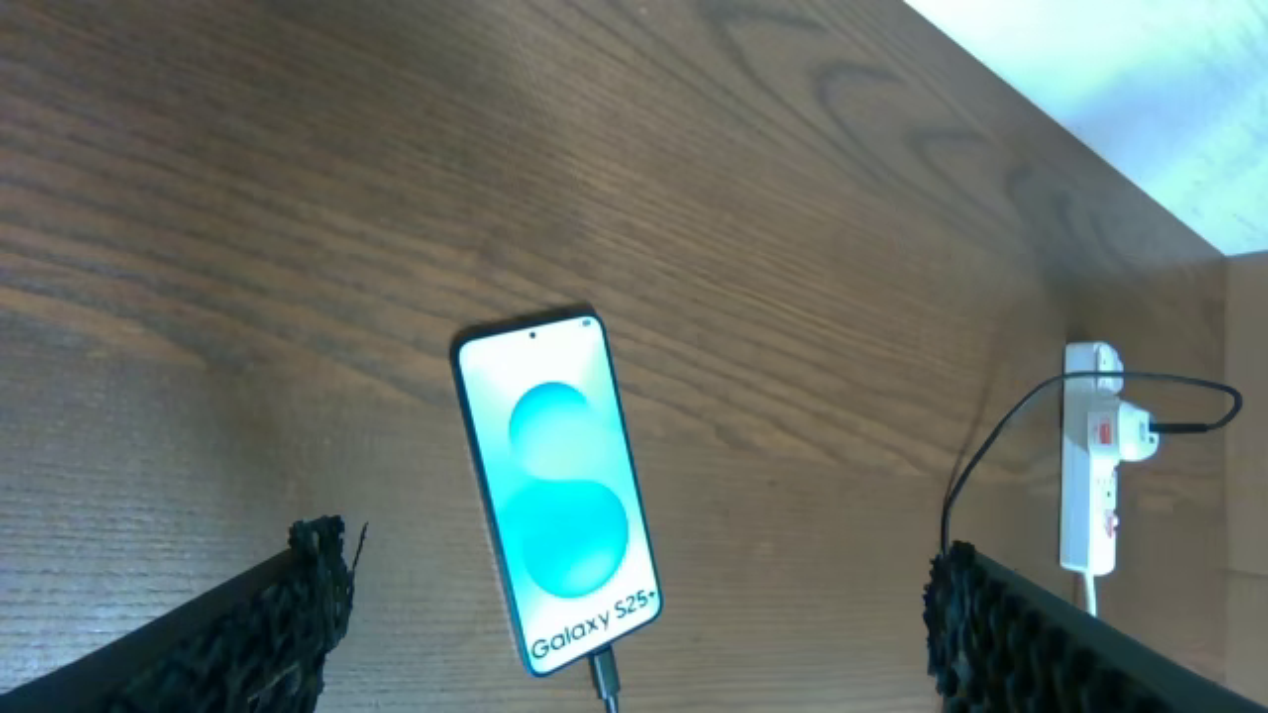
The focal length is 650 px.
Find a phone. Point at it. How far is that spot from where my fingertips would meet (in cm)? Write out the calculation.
Where the fingertips would meet: pixel (632, 585), depth: about 9.5 cm
Phone: pixel (535, 375), depth: about 29.3 cm
Ahead = object depth - fingertip depth = 29.3 - 9.5 = 19.8 cm
Right of the fingertips: about -4.6 cm
Down from the fingertips: about -2.6 cm
Total distance = sqrt(ahead^2 + right^2 + down^2) = sqrt(19.8^2 + (-4.6)^2 + (-2.6)^2) = 20.5 cm
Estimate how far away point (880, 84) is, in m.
0.460
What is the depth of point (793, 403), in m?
0.394
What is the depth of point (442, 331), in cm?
27.9
